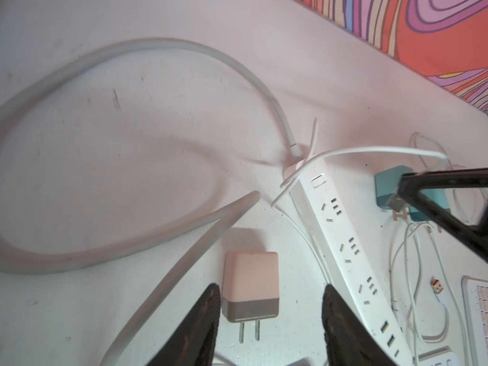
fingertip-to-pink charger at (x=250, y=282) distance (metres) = 0.06
